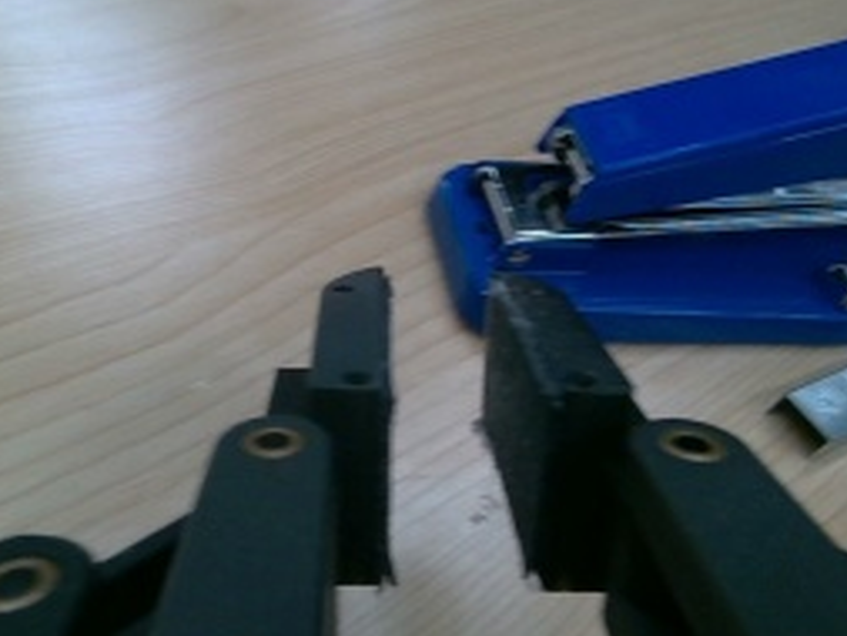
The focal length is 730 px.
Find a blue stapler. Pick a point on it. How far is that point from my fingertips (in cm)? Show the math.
Where the fingertips would meet: at (427, 369), depth ≈ 11.4 cm
Blue stapler: at (738, 212), depth ≈ 15.7 cm
Forward = object depth - fingertip depth = 15.7 - 11.4 = 4.3 cm
Right of the fingertips ≈ 7.2 cm
Down from the fingertips ≈ -3.1 cm
Total distance = √(forward² + right² + down²) = √(4.3² + 7.2² + (-3.1)²) = 8.9 cm
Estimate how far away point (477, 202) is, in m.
0.166
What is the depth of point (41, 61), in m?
0.202
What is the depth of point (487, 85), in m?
0.224
